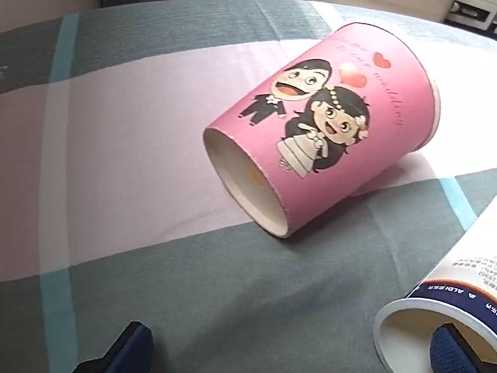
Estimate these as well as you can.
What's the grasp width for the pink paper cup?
2.1 in
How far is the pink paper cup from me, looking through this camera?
4.7 in
